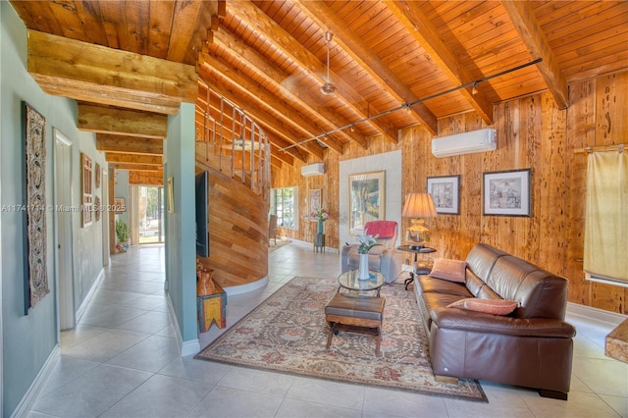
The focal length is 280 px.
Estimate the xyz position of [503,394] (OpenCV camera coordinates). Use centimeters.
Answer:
(141, 138, 209)

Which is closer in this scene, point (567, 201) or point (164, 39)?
point (164, 39)

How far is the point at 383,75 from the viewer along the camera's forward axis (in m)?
4.08

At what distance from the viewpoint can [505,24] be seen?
3074 millimetres

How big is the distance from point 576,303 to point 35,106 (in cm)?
606

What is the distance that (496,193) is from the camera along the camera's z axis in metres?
4.44

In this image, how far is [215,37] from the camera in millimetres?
4117

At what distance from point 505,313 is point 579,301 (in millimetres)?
2384

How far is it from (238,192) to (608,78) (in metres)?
4.91

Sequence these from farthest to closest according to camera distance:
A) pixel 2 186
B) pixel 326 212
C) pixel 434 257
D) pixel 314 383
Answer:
pixel 326 212 → pixel 434 257 → pixel 314 383 → pixel 2 186

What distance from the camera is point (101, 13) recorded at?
1.90 metres

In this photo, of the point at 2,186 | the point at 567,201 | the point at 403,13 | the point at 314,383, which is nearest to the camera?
the point at 2,186

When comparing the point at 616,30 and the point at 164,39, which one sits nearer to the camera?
the point at 164,39

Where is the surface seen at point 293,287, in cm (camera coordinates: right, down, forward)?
(-34, 132, 469)

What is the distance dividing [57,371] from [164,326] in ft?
3.26

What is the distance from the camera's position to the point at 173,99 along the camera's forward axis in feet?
8.34

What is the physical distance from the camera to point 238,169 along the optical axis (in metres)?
4.63

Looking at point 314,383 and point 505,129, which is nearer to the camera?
point 314,383

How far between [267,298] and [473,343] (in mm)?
2785

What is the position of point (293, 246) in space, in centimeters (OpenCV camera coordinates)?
(-67, 126, 934)

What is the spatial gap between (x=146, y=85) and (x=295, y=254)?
6.03 m

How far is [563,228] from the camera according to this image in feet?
12.2

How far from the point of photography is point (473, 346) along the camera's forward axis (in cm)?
212
